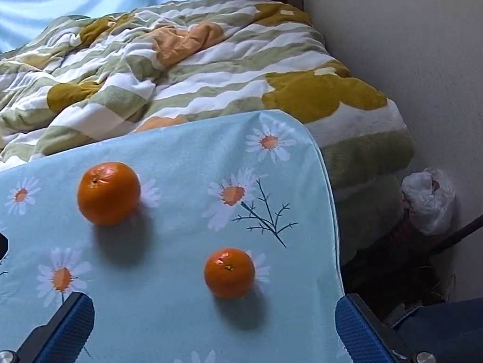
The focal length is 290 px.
The smaller orange fruit at pixel 228,270 or the white plastic bag at pixel 429,194: which one is nearer the camera? Answer in a sentence. Out of the smaller orange fruit at pixel 228,270 and the white plastic bag at pixel 429,194, closest to the camera is the smaller orange fruit.
What width must the gripper clear to close on the smaller orange fruit at pixel 228,270? No need to be exact. Answer in a sentence. From the image, the width of the smaller orange fruit at pixel 228,270 is estimated at 0.04 m.
